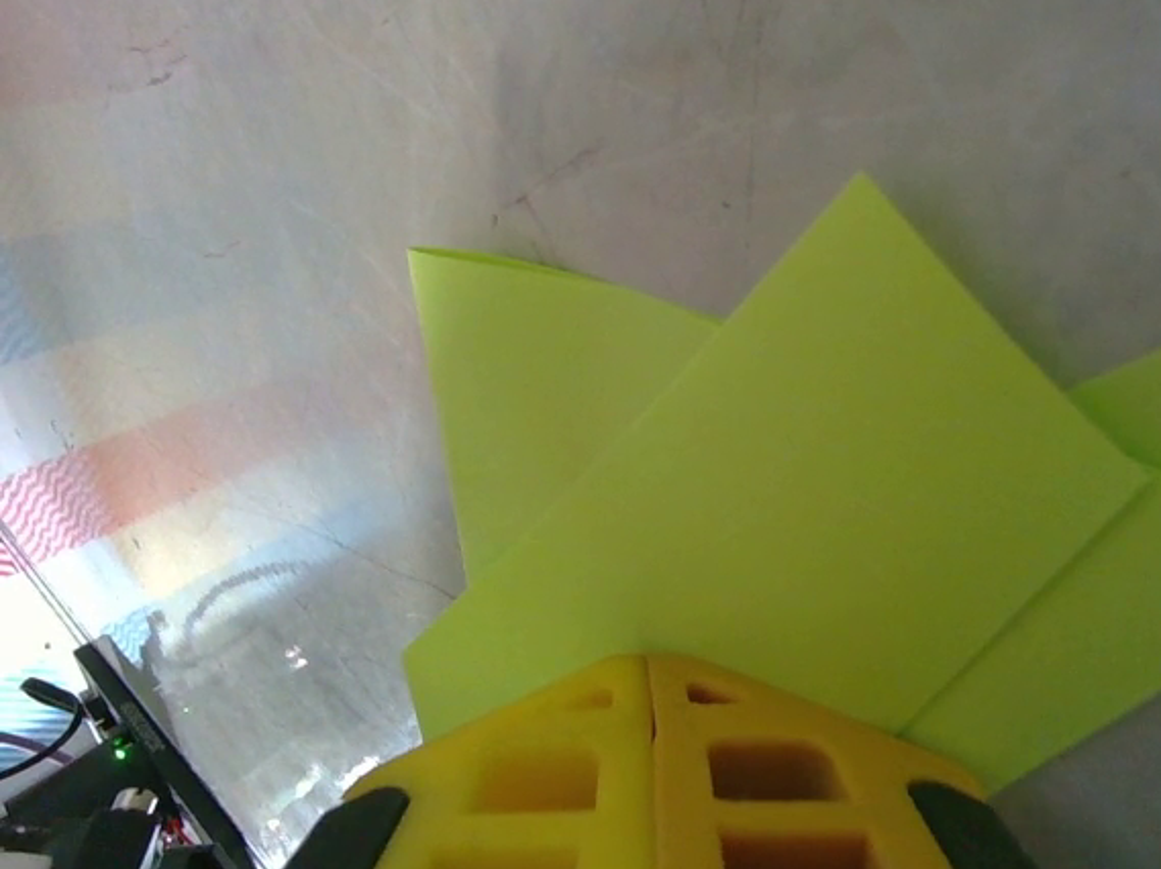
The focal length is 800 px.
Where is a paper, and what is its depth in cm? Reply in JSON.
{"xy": [860, 478], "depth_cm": 6.3}
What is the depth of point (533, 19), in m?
0.068
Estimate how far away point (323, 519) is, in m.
0.145
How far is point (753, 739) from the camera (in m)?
0.071
